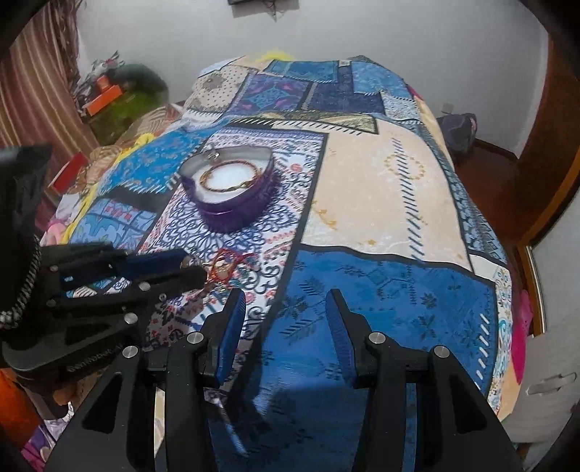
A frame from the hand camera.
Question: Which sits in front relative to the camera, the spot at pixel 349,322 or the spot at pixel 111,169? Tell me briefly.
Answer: Going with the spot at pixel 349,322.

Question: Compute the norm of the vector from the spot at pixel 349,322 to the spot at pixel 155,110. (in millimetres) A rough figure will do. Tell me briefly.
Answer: Straight line: 1355 mm.

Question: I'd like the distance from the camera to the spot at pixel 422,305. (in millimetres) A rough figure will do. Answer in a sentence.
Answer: That's 130 mm.

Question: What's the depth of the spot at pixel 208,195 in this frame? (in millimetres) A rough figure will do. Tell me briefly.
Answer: About 188 mm from the camera.

